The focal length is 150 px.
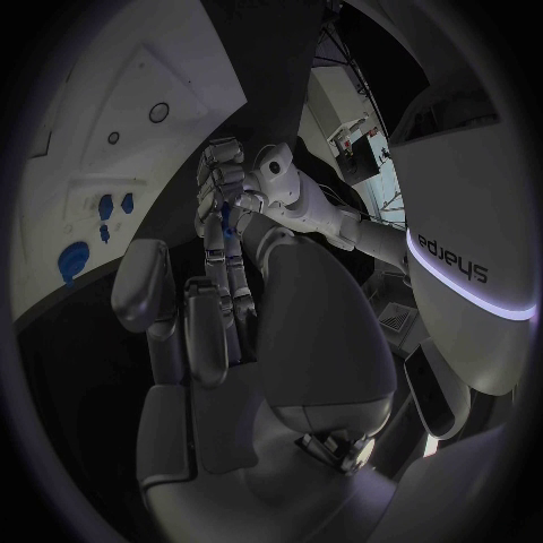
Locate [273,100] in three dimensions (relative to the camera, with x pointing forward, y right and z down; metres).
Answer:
(0.202, 0.009, -0.239)

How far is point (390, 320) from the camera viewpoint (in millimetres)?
2003

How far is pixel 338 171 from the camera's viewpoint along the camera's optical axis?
1.32m

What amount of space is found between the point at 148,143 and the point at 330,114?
159.6 cm

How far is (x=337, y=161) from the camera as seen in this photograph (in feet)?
4.81

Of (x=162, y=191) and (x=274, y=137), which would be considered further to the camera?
(x=274, y=137)

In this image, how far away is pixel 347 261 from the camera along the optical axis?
1.33 metres

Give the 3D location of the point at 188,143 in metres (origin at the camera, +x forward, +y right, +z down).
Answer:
(0.179, -0.120, -0.154)

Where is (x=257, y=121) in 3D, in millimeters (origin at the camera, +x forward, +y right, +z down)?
(240, -21, -232)

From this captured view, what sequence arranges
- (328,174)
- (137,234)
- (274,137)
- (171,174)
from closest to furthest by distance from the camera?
(171,174)
(137,234)
(274,137)
(328,174)

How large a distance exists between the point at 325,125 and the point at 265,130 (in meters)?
1.42

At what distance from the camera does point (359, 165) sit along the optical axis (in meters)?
1.28

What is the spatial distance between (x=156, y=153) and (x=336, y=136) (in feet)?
5.72

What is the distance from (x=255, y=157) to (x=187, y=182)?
0.21 metres

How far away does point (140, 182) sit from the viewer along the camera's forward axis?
0.17m

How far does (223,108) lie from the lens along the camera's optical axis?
16.2 centimetres

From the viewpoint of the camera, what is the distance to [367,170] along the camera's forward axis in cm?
122.2

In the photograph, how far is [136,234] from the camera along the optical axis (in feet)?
0.90

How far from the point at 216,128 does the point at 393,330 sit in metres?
2.84

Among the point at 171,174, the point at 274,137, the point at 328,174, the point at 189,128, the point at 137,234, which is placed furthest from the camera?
the point at 328,174

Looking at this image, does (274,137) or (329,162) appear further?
(329,162)

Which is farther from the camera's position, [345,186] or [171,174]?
[345,186]

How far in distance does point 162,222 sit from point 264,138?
1.015 feet
